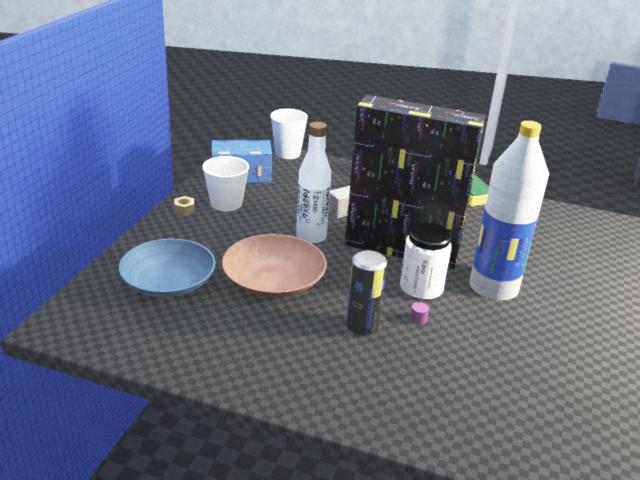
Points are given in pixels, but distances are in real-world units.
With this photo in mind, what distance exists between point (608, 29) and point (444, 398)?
426.0 cm

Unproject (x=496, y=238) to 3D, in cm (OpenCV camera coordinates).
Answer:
(29.5, -0.2, 118.7)

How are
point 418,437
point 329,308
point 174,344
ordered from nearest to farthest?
point 418,437 < point 174,344 < point 329,308

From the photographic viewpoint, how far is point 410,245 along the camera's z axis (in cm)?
119.5

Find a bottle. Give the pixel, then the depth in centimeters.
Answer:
(510, 216), 115.7 centimeters

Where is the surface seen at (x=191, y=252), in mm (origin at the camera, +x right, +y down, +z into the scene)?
(-230, 22, 1275)

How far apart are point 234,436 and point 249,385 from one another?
3.346 feet

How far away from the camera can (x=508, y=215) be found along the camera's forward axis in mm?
1158

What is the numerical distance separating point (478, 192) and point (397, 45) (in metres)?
3.469

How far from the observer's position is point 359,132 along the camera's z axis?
123.8 centimetres

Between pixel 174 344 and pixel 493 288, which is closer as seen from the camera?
pixel 174 344

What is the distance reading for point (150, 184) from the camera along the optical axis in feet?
5.911

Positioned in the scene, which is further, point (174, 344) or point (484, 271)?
point (484, 271)

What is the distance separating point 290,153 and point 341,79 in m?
2.983

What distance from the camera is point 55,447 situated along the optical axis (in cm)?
165.1

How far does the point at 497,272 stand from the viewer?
3.990 ft

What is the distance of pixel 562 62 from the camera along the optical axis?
15.552 ft

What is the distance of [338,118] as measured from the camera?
397.8 cm

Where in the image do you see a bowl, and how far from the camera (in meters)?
(274,265), 1.288 meters
